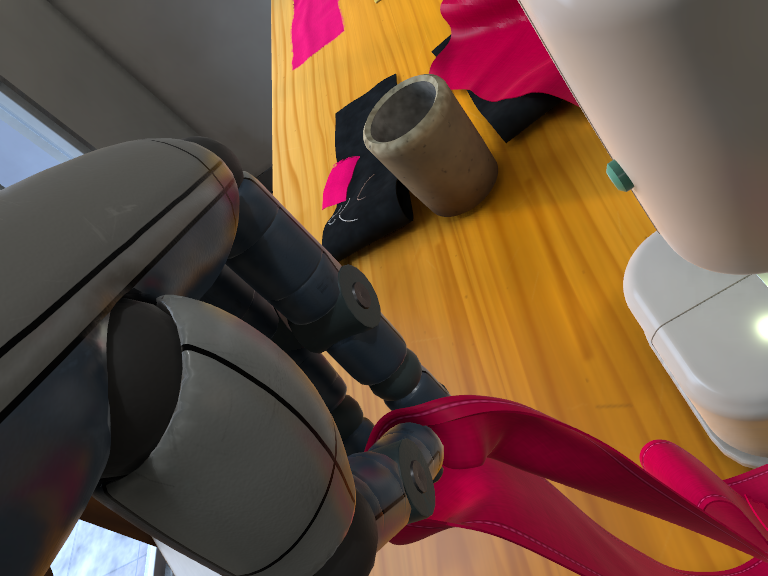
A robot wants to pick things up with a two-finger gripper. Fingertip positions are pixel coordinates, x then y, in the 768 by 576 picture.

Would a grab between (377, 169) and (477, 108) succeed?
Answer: Yes

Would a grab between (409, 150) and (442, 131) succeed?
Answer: No

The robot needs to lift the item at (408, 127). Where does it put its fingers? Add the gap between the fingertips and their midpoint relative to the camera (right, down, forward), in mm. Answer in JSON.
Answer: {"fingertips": [[378, 176], [470, 97]], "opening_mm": 90, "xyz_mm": [30, -113, 516]}

